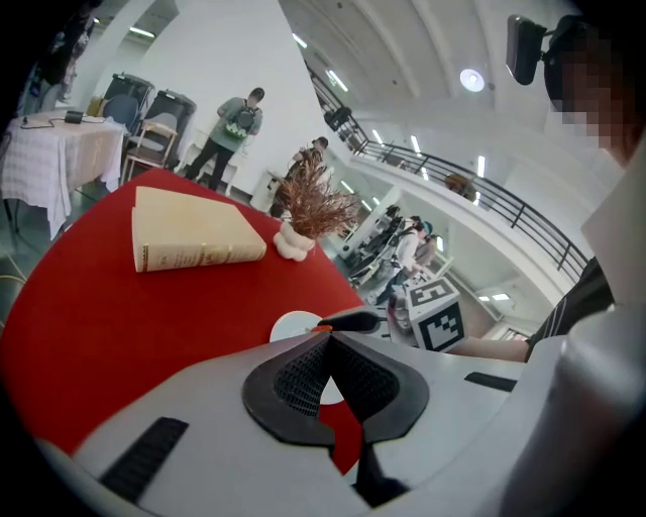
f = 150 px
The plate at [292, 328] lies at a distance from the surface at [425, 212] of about 426.7 centimetres.
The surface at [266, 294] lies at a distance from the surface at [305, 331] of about 9.4 centimetres.
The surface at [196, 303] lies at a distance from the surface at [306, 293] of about 22.4 centimetres.
